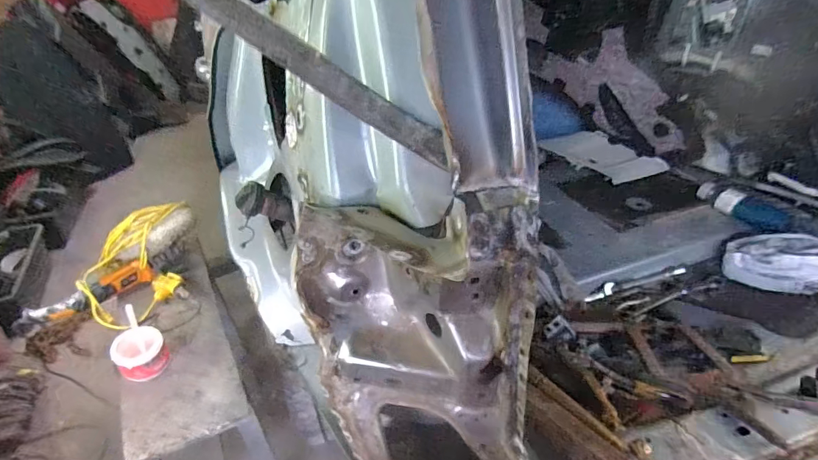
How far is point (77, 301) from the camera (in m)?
1.13
